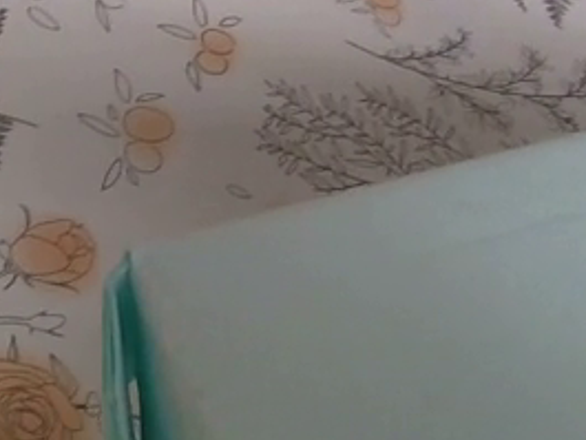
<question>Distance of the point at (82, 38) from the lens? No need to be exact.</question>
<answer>approx. 0.22 metres</answer>
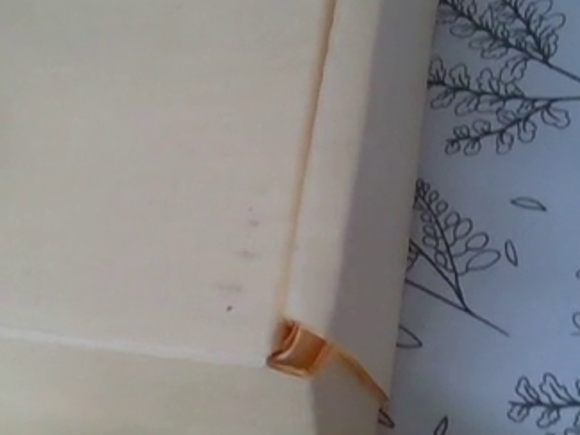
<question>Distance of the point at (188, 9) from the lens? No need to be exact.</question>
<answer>approx. 0.09 metres</answer>
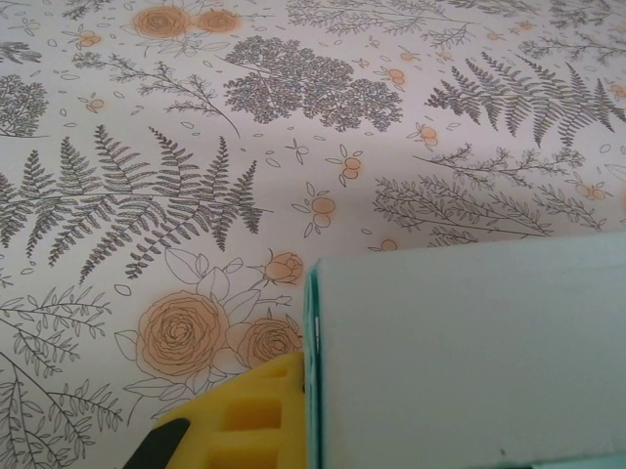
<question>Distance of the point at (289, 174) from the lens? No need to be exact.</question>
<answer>approx. 0.23 metres</answer>
